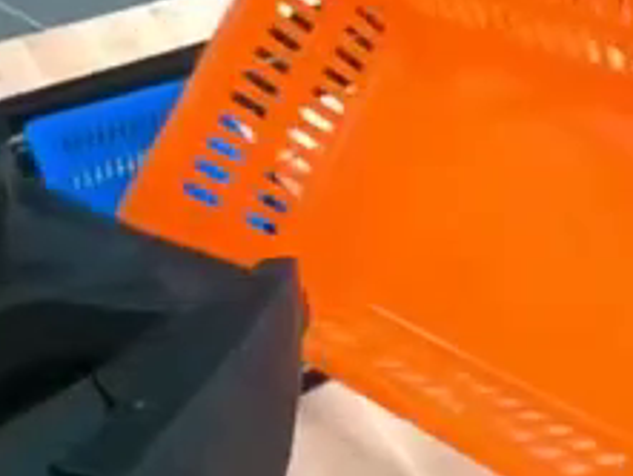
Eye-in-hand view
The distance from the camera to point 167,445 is 6.8 cm.
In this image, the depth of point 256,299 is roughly 9.4 cm.
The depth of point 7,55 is 73.6 cm.
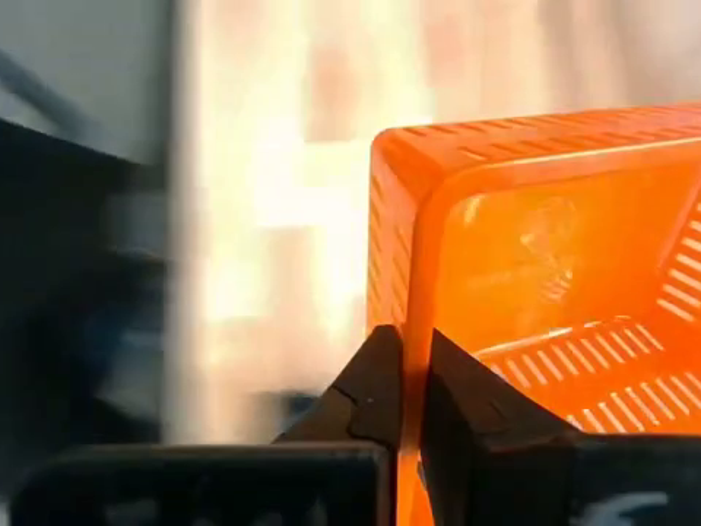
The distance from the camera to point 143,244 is 38.6 cm.
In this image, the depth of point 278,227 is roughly 38.0 cm.
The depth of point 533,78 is 40.4 cm.
